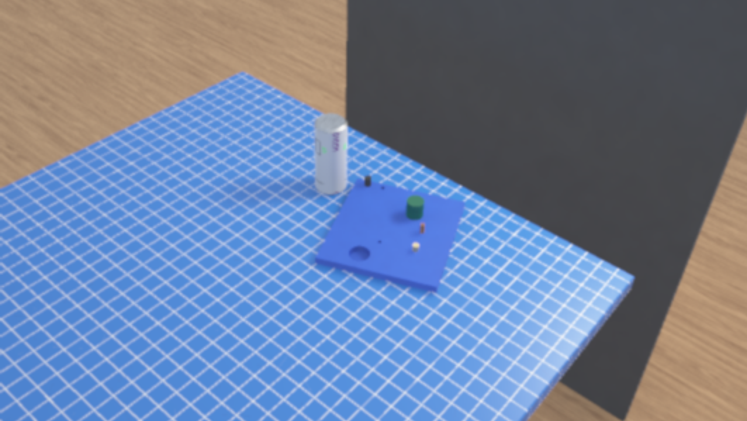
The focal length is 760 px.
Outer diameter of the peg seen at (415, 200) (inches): 1.1 inches
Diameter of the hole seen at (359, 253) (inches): 1.3 inches
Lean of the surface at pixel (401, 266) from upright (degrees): 90°
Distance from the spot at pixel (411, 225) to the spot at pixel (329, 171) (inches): 6.4 inches
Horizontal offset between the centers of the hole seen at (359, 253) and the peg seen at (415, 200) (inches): 5.0 inches
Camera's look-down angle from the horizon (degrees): 41°
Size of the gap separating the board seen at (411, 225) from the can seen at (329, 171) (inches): 0.5 inches
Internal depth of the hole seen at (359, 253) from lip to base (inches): 0.5 inches
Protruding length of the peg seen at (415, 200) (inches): 1.2 inches
